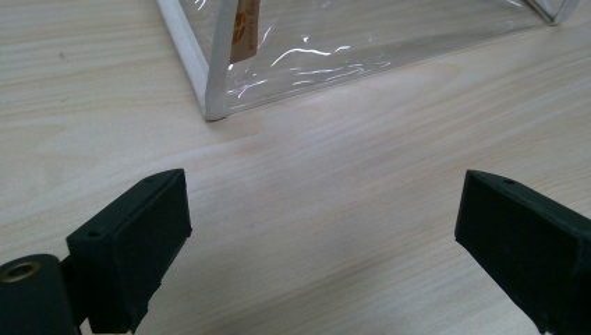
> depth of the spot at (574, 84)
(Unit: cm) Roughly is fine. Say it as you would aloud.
Nineteen centimetres.
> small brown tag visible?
Yes.
